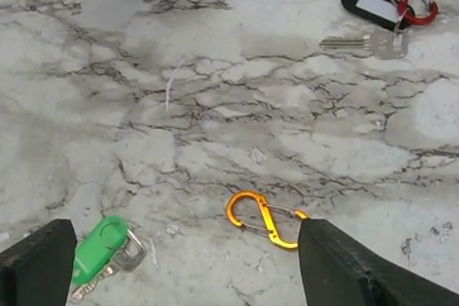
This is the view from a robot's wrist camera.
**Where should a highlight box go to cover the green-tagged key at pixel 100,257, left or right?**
Left

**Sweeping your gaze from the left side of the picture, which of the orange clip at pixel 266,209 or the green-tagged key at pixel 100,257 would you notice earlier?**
The green-tagged key

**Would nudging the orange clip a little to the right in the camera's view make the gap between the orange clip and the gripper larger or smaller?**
Larger

